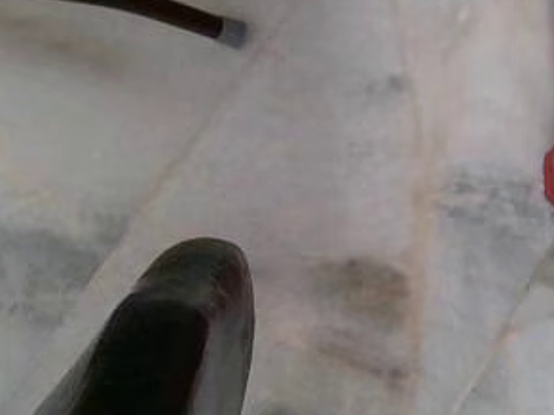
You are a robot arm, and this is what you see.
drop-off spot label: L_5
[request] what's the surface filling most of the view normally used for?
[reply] it looks like a floor, so it's for walking and standing things on.
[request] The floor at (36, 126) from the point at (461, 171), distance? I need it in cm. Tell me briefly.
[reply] About 39.0 centimetres, straight-line.
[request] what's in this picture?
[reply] a pale, stained marble-like floor with a dark rounded gripper finger at the bottom, a dark rod with a grey tip at the top and a bit of something red at the right edge.
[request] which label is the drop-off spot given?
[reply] the drop-off spot is labelled L_5.
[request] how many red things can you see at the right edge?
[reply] just one
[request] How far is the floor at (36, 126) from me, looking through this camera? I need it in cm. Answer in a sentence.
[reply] I'd estimate 71.2 centimetres.
